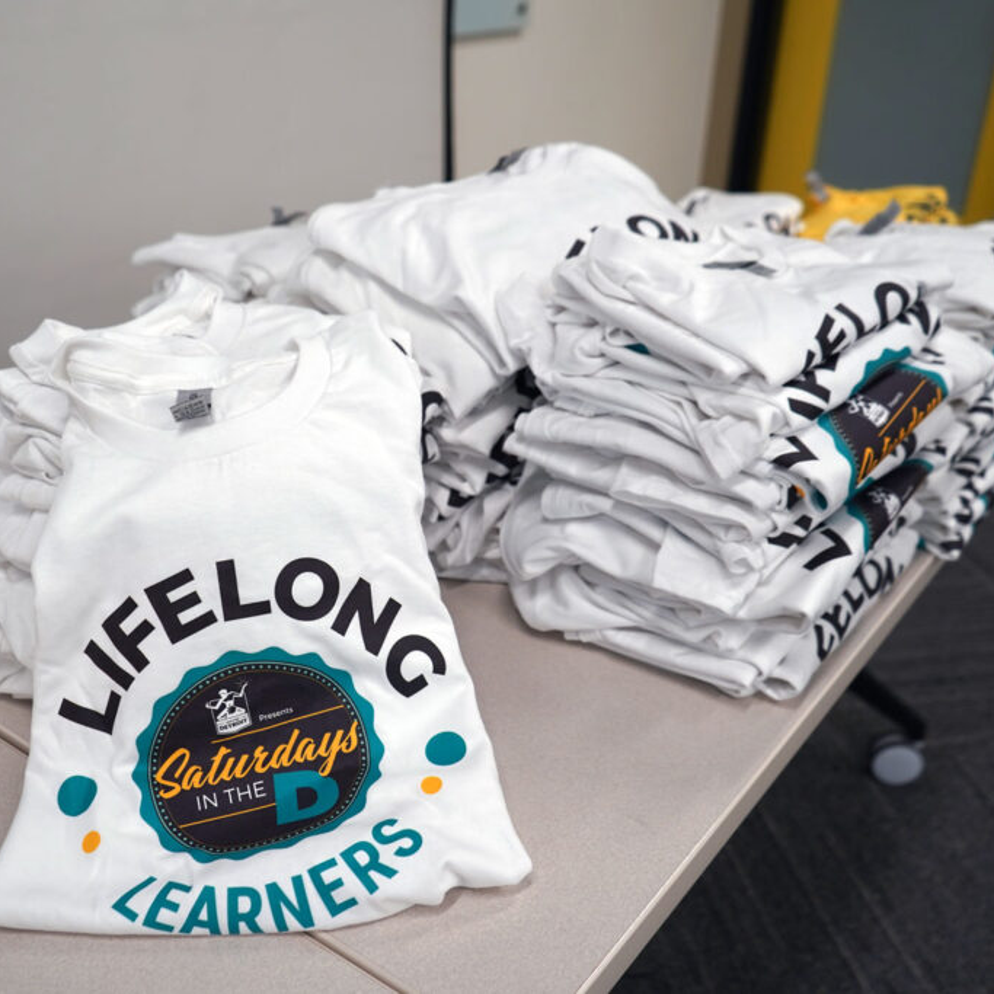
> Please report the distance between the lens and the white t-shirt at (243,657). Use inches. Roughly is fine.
33 inches
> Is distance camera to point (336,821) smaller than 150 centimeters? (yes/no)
yes
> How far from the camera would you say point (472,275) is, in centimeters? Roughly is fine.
103 centimeters
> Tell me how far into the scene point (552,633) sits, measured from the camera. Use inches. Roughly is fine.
42 inches
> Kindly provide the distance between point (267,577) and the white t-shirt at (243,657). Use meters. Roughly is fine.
0.05 meters
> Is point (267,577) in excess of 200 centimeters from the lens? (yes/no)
no
